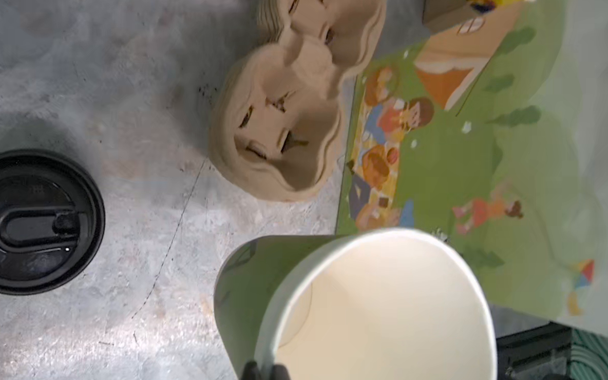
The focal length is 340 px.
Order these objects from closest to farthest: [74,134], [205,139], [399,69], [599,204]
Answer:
[599,204] < [74,134] < [205,139] < [399,69]

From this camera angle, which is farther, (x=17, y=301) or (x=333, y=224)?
(x=333, y=224)

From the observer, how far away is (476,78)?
0.29m

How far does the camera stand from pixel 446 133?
0.31 m

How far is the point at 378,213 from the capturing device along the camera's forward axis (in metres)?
0.35

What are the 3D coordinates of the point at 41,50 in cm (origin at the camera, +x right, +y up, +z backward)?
(-20.0, 9.9, -23.6)

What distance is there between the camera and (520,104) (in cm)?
26.4

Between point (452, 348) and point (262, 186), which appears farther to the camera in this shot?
point (262, 186)

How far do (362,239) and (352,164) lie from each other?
291 millimetres

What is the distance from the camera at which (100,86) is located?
25.9cm

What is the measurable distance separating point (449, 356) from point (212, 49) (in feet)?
0.94

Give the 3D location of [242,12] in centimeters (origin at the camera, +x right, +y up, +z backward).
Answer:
(-6.2, 16.2, -32.8)

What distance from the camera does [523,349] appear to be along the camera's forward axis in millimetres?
626

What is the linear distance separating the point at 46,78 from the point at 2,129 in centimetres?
4.8

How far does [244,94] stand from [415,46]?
0.19 meters

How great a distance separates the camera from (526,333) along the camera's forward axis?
0.63 m

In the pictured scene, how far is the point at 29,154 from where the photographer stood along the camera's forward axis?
199 mm

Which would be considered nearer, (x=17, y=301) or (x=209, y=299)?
(x=17, y=301)

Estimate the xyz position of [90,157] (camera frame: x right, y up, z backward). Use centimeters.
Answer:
(-17.3, 2.4, -25.7)

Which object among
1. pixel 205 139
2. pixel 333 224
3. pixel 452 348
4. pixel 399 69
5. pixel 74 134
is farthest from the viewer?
pixel 333 224

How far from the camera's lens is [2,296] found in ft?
0.74

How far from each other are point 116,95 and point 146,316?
176mm

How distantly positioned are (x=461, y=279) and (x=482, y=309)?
0.01 metres
